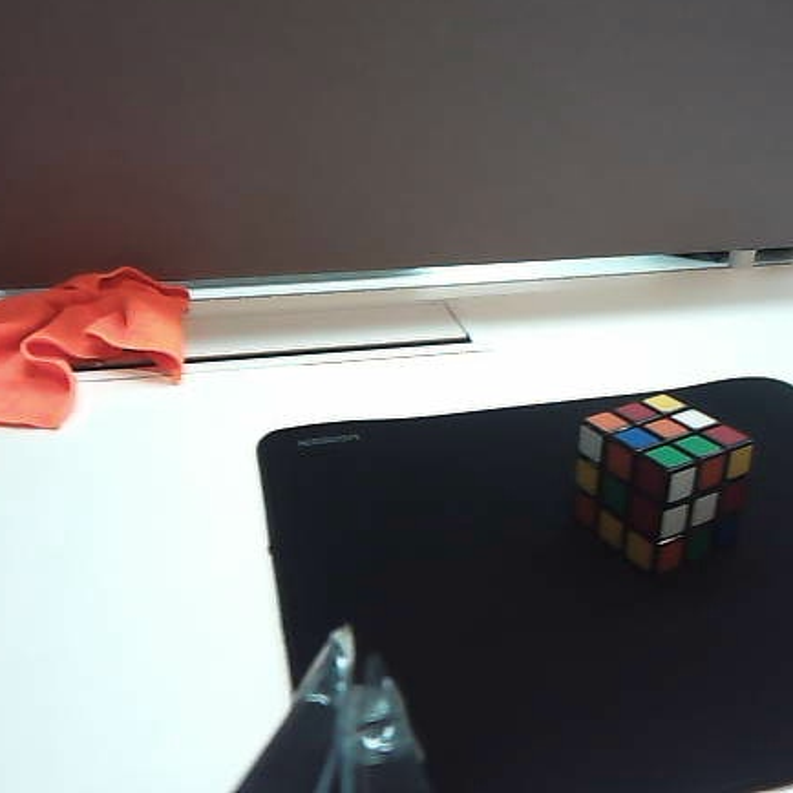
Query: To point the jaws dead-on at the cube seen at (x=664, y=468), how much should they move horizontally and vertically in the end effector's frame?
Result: right by 10.8 centimetres, down by 13.8 centimetres
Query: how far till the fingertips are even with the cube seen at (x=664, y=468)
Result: 22.8 centimetres
